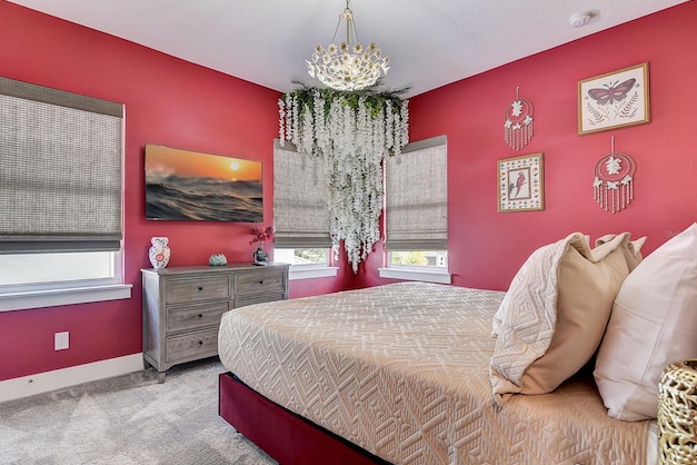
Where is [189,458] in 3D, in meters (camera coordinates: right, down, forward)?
(-0.80, 1.14, 1.83)

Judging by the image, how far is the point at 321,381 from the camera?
58.1 inches

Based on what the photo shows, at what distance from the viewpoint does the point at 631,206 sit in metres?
2.83

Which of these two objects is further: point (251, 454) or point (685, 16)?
point (685, 16)

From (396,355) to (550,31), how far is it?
3019 mm

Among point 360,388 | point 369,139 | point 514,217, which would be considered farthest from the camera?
point 369,139

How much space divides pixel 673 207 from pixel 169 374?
4058 millimetres

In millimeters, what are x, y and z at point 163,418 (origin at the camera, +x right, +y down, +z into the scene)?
(-1135, 1145, 2242)

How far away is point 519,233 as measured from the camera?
345cm

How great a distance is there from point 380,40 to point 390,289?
2.09 meters

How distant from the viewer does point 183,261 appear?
3431 millimetres

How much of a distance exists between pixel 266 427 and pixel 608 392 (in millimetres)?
1445

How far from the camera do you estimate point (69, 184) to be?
2762mm

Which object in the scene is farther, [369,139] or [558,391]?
[369,139]

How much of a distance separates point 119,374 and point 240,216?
171 cm

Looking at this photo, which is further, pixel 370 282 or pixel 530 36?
pixel 370 282

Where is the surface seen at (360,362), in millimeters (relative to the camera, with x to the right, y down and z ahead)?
(46, 488, 1373)

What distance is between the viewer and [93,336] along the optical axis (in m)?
2.92

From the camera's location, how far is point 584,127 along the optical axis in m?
3.05

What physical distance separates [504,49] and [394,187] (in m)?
1.84

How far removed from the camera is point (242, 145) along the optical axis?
386 cm

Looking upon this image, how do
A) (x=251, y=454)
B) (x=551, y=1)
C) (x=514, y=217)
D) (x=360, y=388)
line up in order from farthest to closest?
1. (x=514, y=217)
2. (x=551, y=1)
3. (x=251, y=454)
4. (x=360, y=388)

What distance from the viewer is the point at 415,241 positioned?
426cm
